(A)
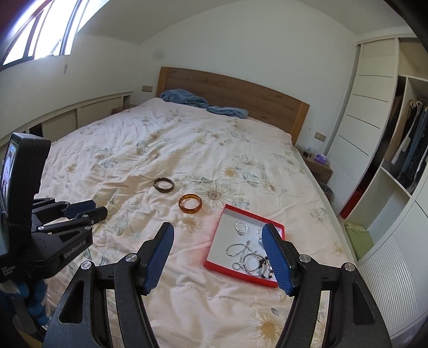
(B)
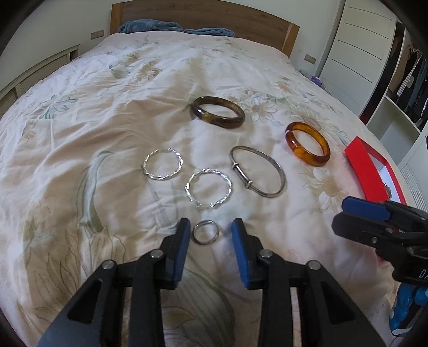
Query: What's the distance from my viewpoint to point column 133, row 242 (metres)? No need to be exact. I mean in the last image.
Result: 0.1 metres.
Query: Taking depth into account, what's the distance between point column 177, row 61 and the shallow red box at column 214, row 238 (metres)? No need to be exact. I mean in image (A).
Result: 2.1 metres.
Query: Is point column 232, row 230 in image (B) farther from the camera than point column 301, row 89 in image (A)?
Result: No.
